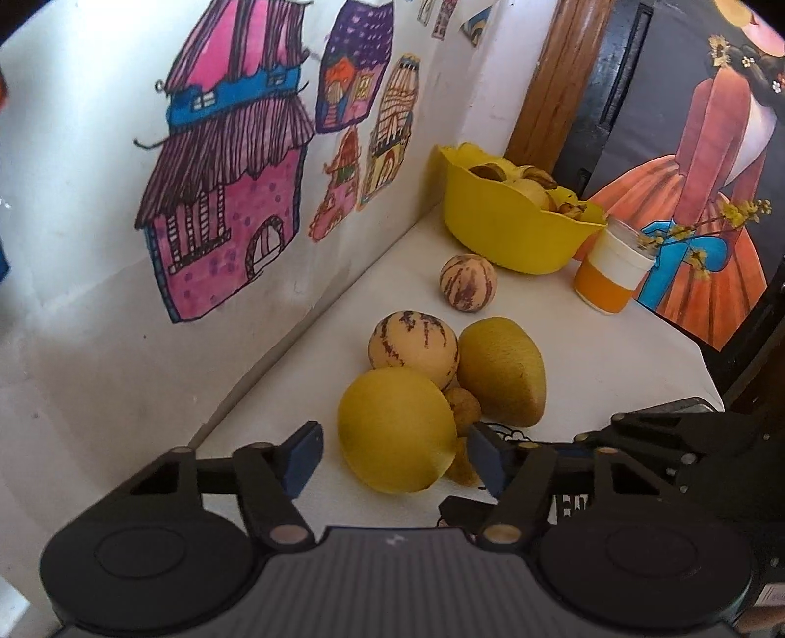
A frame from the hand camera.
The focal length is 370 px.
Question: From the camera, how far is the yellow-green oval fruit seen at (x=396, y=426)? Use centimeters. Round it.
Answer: Around 14 cm.

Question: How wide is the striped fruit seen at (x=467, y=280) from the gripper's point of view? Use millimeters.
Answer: Around 47 mm.

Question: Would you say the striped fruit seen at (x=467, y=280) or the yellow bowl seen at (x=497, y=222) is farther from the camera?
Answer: The yellow bowl.

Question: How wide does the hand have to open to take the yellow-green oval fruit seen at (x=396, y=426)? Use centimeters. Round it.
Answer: Around 5 cm.

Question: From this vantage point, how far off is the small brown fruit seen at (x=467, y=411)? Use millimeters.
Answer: Around 195 mm.

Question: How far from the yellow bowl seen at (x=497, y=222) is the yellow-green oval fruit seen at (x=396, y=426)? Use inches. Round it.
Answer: Around 10 in.

